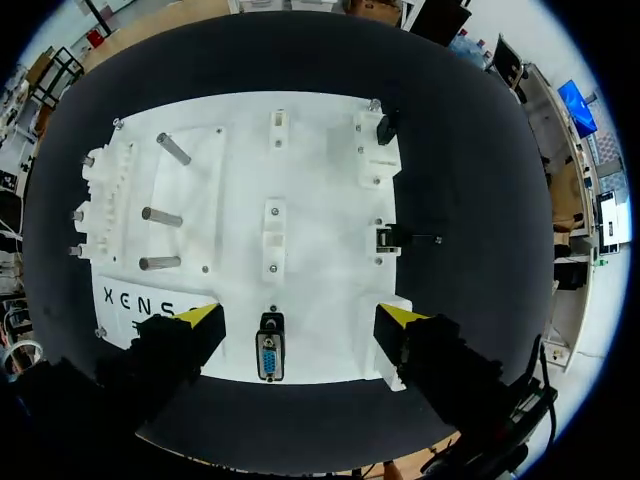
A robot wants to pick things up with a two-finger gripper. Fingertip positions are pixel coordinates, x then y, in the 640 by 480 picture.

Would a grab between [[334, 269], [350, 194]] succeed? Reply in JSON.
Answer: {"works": false, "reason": "misses"}

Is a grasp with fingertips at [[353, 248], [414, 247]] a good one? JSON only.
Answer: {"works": true}

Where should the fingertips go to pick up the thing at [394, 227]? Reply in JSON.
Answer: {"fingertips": [[382, 208], [388, 272]]}

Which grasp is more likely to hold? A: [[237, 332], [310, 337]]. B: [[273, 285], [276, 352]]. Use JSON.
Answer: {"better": "A", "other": "finger_hits_object"}

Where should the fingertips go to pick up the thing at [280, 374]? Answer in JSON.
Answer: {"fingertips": [[246, 337], [301, 338]]}

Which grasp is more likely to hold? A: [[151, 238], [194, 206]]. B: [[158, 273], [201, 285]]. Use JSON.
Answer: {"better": "A", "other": "off_balance"}

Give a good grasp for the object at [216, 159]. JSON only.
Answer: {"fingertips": [[149, 203], [182, 289]]}

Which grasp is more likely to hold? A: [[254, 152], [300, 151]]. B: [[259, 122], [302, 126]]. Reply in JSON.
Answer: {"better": "B", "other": "misses"}

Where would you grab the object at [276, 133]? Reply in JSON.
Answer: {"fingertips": [[257, 130], [301, 131]]}

